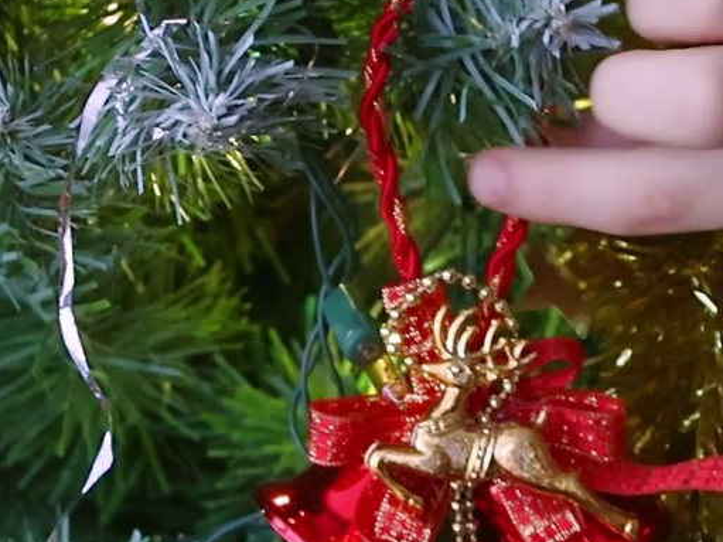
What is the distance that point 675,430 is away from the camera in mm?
408

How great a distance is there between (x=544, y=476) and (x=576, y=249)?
97 millimetres

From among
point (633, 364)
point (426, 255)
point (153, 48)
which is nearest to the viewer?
point (153, 48)

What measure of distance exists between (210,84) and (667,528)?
187mm

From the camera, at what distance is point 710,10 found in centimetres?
33

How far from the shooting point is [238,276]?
534 millimetres

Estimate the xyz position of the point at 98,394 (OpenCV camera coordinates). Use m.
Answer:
(-0.07, 0.03, 0.34)

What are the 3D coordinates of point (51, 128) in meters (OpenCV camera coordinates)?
(-0.09, -0.04, 0.37)

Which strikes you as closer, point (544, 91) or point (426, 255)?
point (544, 91)

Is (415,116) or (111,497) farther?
(111,497)

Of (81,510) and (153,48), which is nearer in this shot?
(153,48)

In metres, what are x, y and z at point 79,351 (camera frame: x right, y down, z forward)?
(-0.08, 0.02, 0.35)

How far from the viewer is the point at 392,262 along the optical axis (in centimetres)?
52

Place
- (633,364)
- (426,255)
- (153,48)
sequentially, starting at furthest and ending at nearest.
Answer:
(426,255)
(633,364)
(153,48)

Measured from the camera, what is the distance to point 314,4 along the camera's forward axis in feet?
1.25

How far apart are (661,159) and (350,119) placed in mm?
106

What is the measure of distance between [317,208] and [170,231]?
0.05m

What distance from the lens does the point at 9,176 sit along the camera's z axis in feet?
1.22

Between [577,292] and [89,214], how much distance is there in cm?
18

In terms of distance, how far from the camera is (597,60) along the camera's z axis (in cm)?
40

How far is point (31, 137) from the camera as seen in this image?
369mm

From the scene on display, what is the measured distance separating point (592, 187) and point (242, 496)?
21 centimetres

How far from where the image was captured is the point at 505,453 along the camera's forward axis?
1.16 ft
